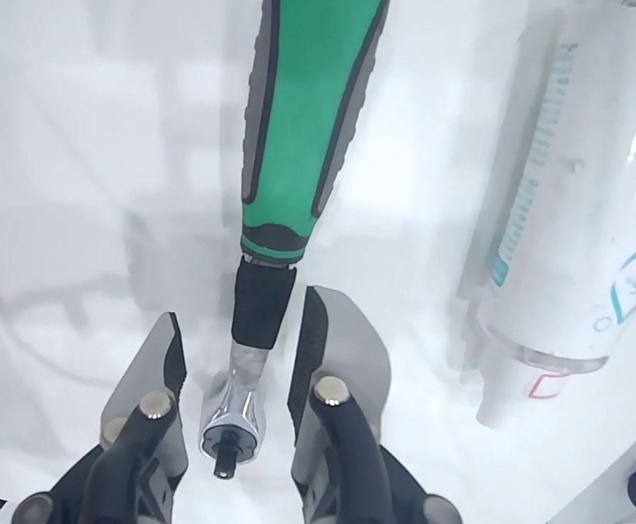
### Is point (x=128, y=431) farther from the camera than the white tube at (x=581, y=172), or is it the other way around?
white tube at (x=581, y=172)

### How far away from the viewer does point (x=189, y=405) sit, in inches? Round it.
7

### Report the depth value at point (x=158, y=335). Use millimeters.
97

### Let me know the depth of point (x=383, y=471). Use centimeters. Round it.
7

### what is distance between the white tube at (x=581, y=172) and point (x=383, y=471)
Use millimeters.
88

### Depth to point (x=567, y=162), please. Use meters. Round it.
0.10

